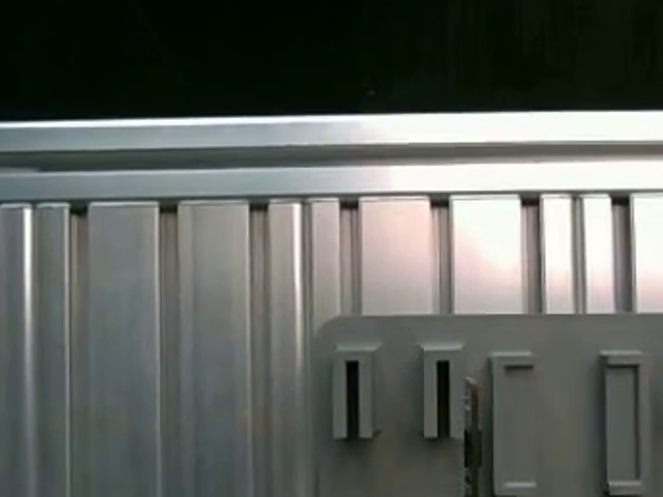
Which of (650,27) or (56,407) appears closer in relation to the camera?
(56,407)

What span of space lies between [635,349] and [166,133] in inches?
8.66

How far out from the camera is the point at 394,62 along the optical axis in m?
1.160

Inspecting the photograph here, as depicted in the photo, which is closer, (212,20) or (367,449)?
(367,449)

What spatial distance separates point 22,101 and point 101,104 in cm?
11.9

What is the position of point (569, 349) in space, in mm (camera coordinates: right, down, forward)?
(100, 42, 309)

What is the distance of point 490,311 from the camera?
0.322 metres

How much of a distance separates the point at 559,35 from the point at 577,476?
3.161 feet

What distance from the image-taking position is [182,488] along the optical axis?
327mm

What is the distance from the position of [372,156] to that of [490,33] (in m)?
0.885

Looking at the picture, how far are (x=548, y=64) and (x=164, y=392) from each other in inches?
37.61

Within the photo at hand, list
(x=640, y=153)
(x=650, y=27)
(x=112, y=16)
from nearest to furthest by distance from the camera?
(x=640, y=153)
(x=650, y=27)
(x=112, y=16)

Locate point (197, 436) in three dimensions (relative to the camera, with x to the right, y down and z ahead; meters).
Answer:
(-0.057, 0.081, 0.329)

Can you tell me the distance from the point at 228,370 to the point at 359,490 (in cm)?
7.6

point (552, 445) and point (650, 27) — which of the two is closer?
point (552, 445)

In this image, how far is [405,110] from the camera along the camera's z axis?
1.153 metres

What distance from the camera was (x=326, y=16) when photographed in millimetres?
1178

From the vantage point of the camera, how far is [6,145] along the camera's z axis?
1.149ft

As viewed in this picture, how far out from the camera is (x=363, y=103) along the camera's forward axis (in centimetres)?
116.0

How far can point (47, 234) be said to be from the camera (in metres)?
0.347

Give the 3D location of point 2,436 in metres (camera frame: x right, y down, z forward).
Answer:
(-0.140, 0.081, 0.338)

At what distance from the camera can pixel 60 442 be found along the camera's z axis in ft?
1.099

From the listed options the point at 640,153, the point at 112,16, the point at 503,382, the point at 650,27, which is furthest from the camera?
the point at 112,16
